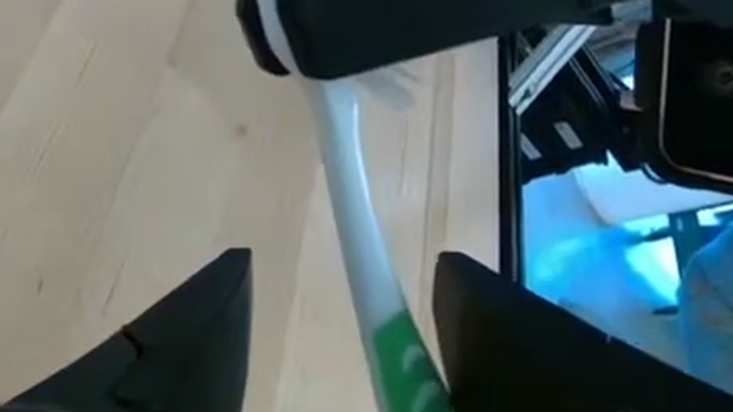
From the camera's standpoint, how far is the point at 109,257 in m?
0.22

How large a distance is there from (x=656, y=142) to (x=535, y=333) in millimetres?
99

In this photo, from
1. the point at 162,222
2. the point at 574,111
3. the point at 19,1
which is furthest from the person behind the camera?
the point at 574,111

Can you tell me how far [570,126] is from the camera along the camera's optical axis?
720 millimetres

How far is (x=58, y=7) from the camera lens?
222 millimetres

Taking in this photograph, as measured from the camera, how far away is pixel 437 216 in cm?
41.1

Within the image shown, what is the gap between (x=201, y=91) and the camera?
0.889 feet

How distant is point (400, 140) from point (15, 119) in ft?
0.79

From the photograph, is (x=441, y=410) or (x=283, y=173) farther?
(x=283, y=173)

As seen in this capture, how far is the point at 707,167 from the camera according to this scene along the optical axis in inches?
6.13

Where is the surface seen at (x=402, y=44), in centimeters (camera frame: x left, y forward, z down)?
(-0.4, 8.1, -2.0)

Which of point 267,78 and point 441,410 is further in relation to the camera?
point 267,78

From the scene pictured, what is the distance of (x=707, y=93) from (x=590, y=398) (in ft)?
0.36

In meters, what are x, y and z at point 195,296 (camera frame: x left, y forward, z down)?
(0.022, 0.084, 0.012)

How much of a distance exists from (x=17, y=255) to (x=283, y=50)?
0.15 metres

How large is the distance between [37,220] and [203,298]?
0.14 metres

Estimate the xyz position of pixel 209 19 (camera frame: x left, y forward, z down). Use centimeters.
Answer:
(7.0, 28.6, -8.3)

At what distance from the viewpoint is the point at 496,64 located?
562 millimetres

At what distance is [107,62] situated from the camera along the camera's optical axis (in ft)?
0.77

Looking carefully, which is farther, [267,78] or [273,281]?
[267,78]

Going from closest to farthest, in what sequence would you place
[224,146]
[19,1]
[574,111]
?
[19,1], [224,146], [574,111]

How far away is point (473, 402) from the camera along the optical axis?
0.09 meters

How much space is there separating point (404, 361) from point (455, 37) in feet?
0.15
